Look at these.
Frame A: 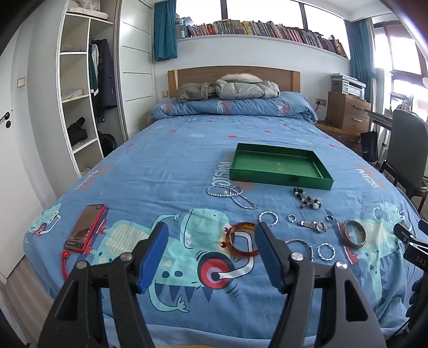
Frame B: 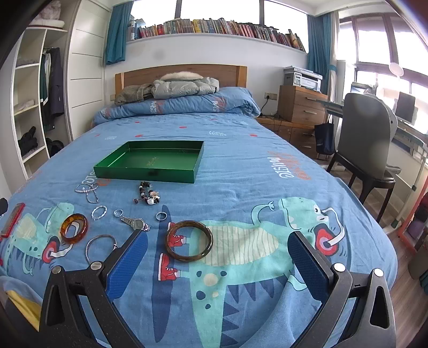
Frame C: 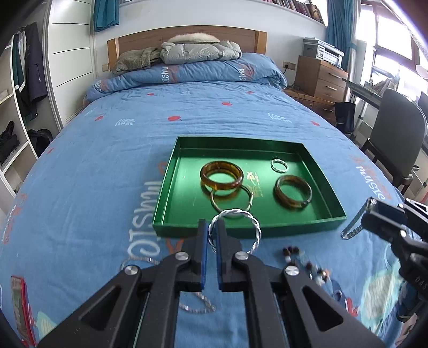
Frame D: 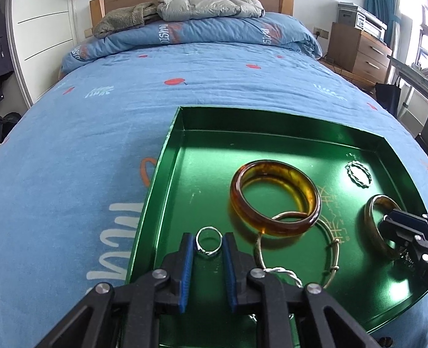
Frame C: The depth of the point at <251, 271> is 7cm.
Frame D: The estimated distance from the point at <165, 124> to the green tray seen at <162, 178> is 11cm.
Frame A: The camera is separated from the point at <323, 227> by 27cm.
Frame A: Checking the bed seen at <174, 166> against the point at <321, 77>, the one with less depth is the bed seen at <174, 166>.
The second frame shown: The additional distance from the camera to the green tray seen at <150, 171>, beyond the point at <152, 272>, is 17cm.
